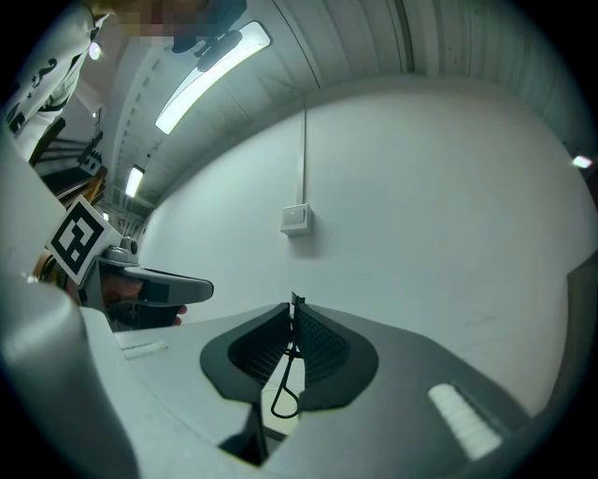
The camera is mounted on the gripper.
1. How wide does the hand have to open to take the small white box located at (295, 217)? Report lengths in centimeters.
8.8 cm
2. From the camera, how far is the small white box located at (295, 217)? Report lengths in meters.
0.408 m
